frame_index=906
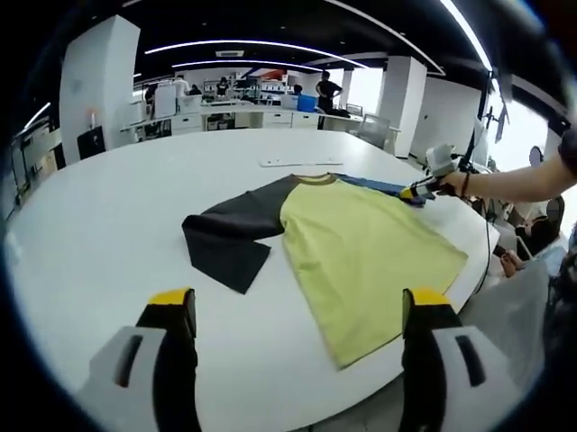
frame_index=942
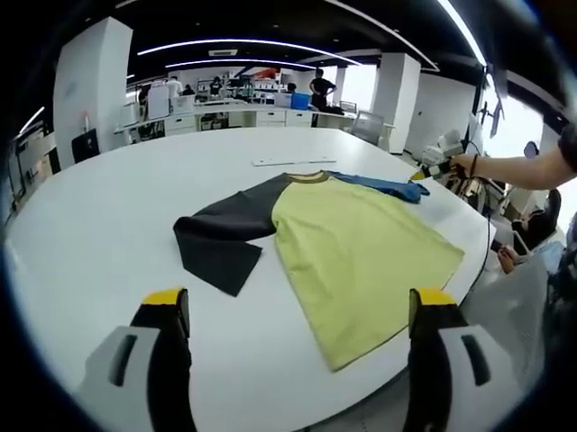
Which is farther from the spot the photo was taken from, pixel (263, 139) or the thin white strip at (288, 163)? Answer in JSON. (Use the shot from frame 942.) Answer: {"answer": "pixel (263, 139)"}
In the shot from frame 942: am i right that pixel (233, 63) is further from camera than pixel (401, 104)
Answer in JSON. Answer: {"answer": true}
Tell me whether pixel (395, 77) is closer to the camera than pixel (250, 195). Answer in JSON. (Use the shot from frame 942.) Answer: {"answer": false}
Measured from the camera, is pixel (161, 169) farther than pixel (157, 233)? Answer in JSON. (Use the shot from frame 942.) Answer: {"answer": true}
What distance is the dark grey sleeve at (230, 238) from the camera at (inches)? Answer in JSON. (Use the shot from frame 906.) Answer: {"answer_in": 11.1}
